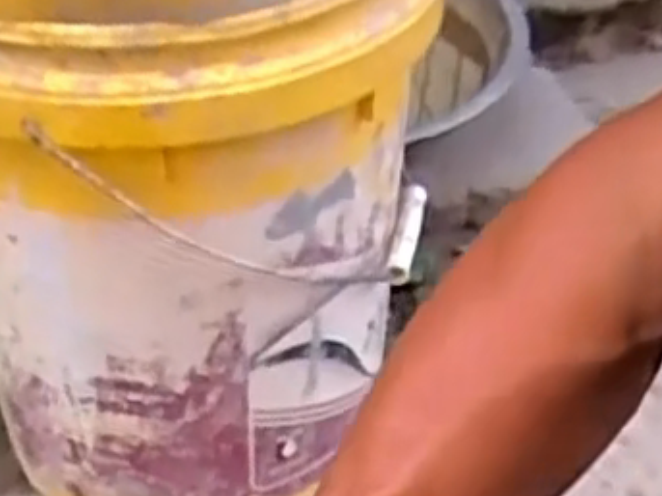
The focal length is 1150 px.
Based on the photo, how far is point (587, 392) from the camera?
1.316ft

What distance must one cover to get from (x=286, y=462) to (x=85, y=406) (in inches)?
5.18

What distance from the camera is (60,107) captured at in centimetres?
52.2

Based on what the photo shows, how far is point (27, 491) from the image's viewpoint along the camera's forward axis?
77.2 cm

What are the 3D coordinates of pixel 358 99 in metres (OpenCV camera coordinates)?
(0.012, -0.071, 0.566)

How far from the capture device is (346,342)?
698mm

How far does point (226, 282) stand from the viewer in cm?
60.0

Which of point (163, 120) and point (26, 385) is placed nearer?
point (163, 120)

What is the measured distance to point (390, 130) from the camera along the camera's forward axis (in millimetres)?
617

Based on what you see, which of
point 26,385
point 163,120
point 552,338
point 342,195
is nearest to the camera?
point 552,338

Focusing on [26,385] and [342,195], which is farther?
[26,385]

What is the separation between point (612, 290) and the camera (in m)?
0.383

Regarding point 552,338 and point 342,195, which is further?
point 342,195

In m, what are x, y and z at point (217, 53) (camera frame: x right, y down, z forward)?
(-0.051, -0.086, 0.511)

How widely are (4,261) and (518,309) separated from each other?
335 millimetres

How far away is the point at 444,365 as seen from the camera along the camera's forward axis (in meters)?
0.400

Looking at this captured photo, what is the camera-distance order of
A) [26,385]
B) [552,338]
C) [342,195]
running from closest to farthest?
[552,338] < [342,195] < [26,385]

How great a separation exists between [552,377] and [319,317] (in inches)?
11.14

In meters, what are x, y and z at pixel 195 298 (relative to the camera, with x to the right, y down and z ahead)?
(-0.071, 0.026, 0.600)

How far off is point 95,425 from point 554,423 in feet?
1.148

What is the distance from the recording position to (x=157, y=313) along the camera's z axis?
60.6cm

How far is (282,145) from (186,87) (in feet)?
0.196

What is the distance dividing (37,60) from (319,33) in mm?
129
